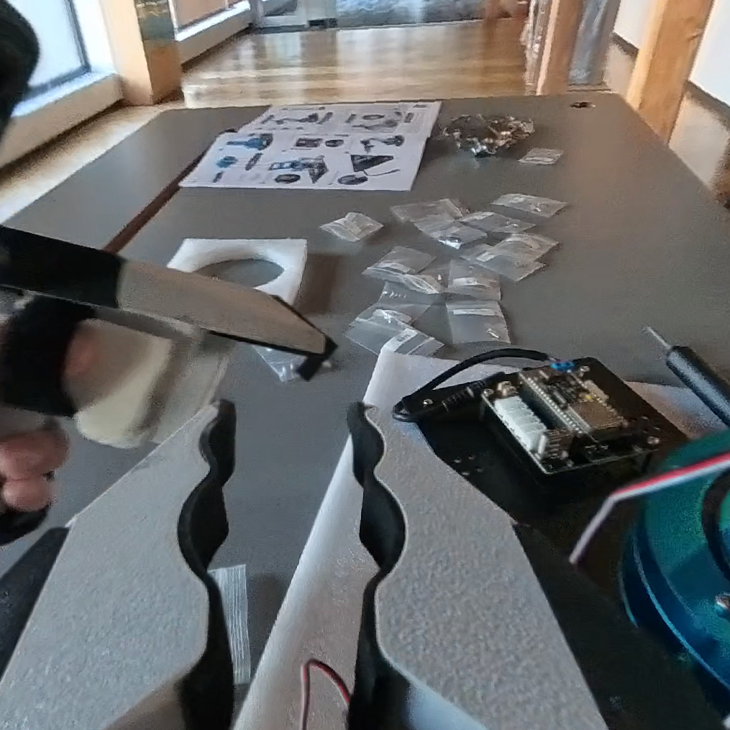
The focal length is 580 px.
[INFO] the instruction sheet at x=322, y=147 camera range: 82cm
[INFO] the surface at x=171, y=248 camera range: 58cm
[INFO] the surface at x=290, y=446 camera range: 33cm
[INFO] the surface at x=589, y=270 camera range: 53cm
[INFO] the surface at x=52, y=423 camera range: 20cm
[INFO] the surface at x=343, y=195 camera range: 70cm
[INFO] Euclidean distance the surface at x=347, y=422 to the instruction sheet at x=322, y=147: 57cm
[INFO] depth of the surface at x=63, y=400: 17cm
